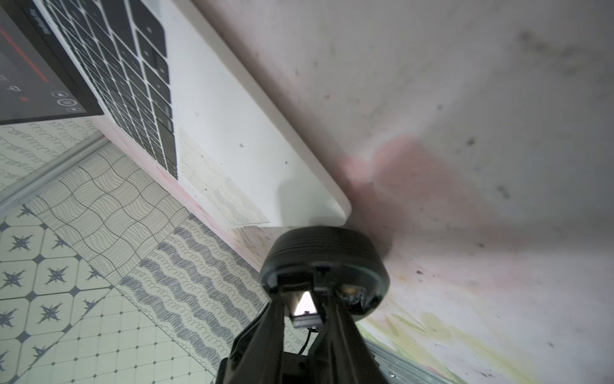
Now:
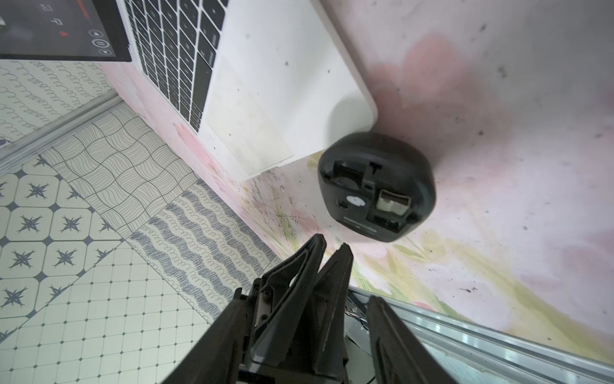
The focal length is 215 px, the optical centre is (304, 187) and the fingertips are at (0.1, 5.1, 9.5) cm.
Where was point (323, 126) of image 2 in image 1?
[292, 206]
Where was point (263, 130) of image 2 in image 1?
[235, 193]
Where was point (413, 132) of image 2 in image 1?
[396, 225]
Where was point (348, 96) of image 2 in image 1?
[312, 186]
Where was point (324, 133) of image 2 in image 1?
[294, 213]
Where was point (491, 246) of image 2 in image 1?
[507, 348]
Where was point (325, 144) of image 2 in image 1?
[295, 222]
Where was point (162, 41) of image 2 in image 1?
[123, 103]
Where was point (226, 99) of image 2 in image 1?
[194, 162]
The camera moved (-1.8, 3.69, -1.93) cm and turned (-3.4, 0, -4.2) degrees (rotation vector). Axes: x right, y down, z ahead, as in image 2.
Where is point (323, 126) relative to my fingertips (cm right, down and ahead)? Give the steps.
In image 1: (292, 206)
Lens distortion: small
Corrected for the turn = (292, 206) rotated by (3.4, 0, 4.2) degrees = (291, 192)
Shift in y = 192 - 126 = 66 px
Pixels from centre = 192 - 187 = 5 px
Depth = (focal length · move down - pixels from centre · move ahead) / shift = (215 · 3.69 - 5 · (-1.93)) / 66 = (793.35 - (-9.65)) / 66 = 803 / 66 = 12.2 cm
Right of the camera ≈ 1.1 cm
Down from the camera ≈ -3.2 cm
From the fingertips = (right, down, depth) - fingertips = (1.1, -3.2, 12.2) - (0.1, 5.1, 9.5) = (1.0, -8.3, 2.7) cm
Between the fingers? no
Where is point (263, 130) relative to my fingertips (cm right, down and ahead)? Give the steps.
In image 1: (235, 193)
Lens distortion: small, but non-square pixels can throw off triangulation
Depth ≈ 18.4 cm
Right of the camera ≈ -3.5 cm
Down from the camera ≈ -4.6 cm
From the fingertips = (right, down, depth) - fingertips = (-3.5, -4.6, 18.4) - (0.1, 5.1, 9.5) = (-3.6, -9.7, 8.9) cm
Between the fingers? no
